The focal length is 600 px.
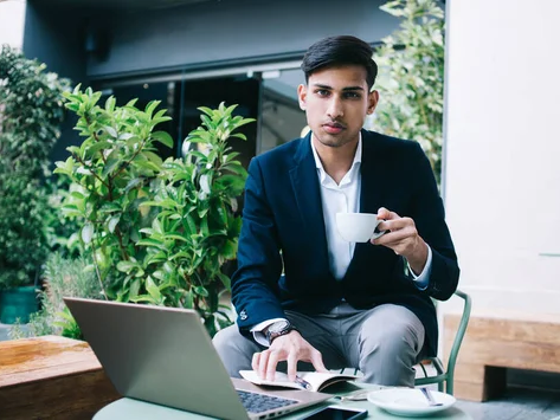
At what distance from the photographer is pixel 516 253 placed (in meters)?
3.58

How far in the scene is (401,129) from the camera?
173 inches

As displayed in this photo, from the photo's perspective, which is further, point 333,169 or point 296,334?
point 333,169

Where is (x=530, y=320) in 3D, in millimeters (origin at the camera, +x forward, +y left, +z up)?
(3110, -1328, -583)

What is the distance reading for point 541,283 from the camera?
3.52 meters

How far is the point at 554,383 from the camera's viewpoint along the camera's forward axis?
11.5 feet

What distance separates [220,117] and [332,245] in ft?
3.23

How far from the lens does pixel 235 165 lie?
2.50m

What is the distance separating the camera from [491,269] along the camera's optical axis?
11.9 ft

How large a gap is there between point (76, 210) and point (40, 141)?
1962 millimetres

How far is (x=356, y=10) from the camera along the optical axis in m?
4.62

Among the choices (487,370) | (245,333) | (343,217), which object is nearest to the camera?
(343,217)

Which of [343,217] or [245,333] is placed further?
[245,333]

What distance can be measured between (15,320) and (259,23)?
296 cm

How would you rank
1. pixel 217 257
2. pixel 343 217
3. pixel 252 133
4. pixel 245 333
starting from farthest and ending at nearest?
pixel 252 133 → pixel 217 257 → pixel 245 333 → pixel 343 217

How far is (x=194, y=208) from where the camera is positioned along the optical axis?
2.45 meters

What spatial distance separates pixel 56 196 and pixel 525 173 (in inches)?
132

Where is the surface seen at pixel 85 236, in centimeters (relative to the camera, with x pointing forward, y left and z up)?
(267, 86, -11)

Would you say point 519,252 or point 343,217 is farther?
point 519,252

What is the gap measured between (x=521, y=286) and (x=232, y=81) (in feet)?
9.56

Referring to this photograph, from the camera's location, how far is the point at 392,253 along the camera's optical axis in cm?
167

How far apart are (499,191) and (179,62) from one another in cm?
298

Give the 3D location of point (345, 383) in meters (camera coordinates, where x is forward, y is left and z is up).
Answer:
(1.18, -0.13, -0.34)
